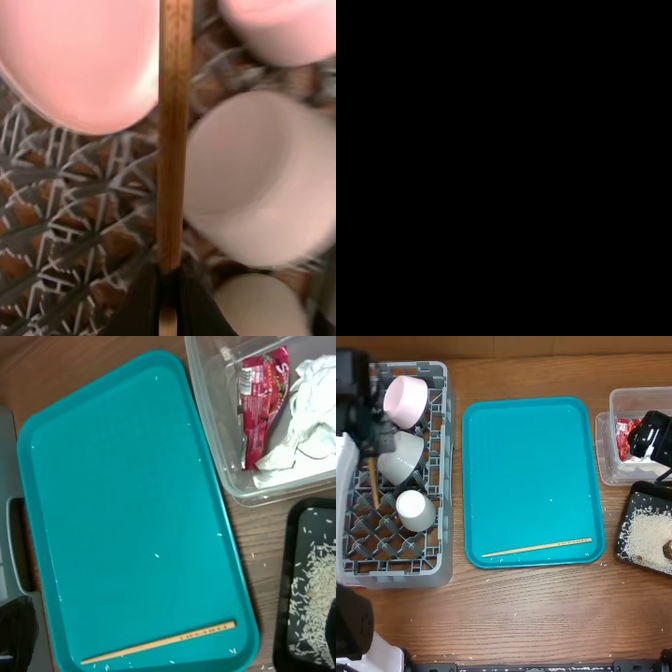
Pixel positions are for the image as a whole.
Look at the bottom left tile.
Q1. Tell me how much farther the gripper must advance to line up with the red wrapper @ (262, 400).
A1. Around 275 millimeters.

Q2. Horizontal and vertical move so the jaws point at the red wrapper @ (262, 400)?
A2. Right 88 millimeters; up 36 millimeters.

